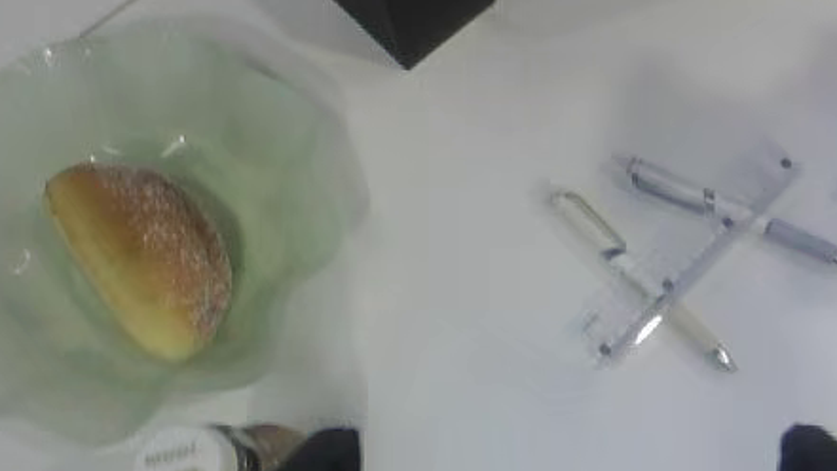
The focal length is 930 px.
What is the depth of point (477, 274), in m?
0.51
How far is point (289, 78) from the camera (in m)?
0.55
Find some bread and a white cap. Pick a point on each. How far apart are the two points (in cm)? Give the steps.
Bread: pixel (139, 236), depth ≈ 45.0 cm
White cap: pixel (185, 470), depth ≈ 31.8 cm
Gap in the image plane ≈ 10.9 cm
Depth gap = 45.0 - 31.8 = 13.2 cm
Total distance = √(gap in the image plane² + depth gap²) = √(10.9² + 13.2²) = 17.1 cm
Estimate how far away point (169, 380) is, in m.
0.49
